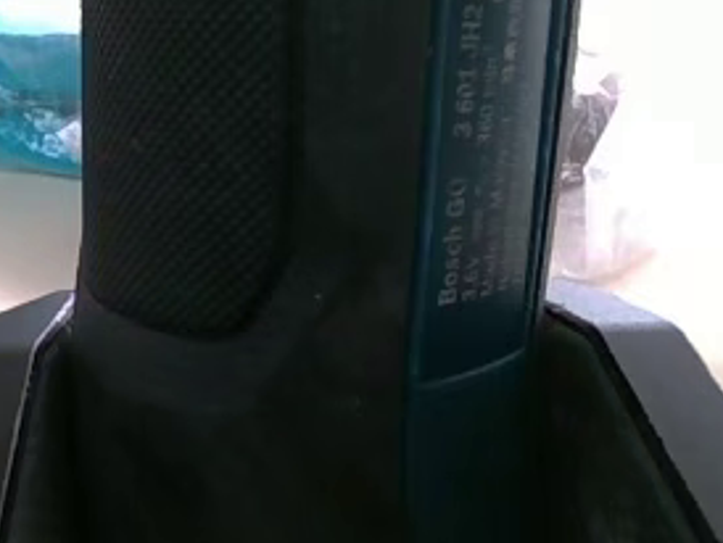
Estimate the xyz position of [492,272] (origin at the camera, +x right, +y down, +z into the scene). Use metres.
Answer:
(0.008, 0.000, 0.071)

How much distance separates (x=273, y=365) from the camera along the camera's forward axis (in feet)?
0.226

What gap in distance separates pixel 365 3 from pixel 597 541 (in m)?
0.039

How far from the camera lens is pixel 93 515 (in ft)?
0.253

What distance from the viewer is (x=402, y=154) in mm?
65

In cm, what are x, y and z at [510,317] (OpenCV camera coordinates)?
(1.0, 0.3, 7.3)

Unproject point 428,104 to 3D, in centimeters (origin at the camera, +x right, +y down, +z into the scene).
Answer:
(0.4, -1.0, 6.4)

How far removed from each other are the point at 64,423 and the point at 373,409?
0.95 inches

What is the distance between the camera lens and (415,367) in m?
0.069

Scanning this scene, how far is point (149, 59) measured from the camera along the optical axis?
66 millimetres

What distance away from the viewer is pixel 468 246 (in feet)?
0.225

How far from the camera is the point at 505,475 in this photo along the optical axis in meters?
0.077

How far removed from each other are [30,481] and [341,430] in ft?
0.069

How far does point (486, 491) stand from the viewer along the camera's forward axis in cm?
7.6

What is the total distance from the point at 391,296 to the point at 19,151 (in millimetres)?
602

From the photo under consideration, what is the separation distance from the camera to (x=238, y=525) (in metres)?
0.072
